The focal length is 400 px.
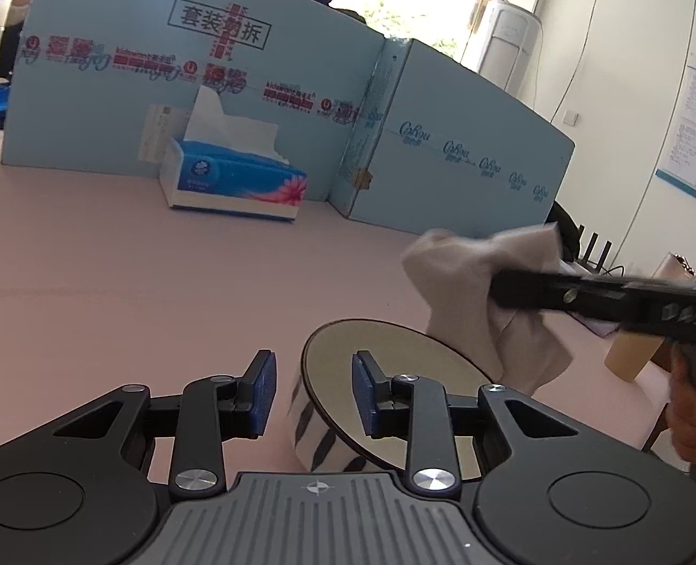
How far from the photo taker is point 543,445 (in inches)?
2.68

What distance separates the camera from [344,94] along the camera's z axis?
544 mm

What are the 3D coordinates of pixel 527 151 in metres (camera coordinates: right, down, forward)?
(0.340, -0.241, 0.675)

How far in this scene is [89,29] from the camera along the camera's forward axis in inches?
12.38

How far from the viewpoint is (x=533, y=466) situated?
0.201ft

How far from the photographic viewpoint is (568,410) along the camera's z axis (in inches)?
12.89

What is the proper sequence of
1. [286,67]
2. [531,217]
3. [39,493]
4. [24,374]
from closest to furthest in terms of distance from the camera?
[39,493] → [24,374] → [286,67] → [531,217]

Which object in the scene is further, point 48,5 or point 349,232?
point 349,232

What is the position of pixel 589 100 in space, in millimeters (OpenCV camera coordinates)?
(1476, -1064, 1924)

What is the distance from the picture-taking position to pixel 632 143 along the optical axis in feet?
5.694

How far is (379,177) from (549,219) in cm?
68.5

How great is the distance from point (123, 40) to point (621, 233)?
2.283 m

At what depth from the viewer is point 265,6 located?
16.32 inches

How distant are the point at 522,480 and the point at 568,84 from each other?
270.1 cm

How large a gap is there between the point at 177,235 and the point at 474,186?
19.91 inches

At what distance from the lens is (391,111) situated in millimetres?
524

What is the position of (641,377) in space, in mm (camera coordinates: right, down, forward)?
(451, 148, 482)

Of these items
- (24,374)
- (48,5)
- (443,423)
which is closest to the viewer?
(443,423)

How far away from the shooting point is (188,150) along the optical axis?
0.381 meters

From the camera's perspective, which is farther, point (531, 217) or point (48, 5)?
point (531, 217)

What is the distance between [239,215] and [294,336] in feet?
0.716

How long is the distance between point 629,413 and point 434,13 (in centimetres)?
357.0

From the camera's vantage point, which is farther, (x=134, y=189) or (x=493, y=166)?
(x=493, y=166)
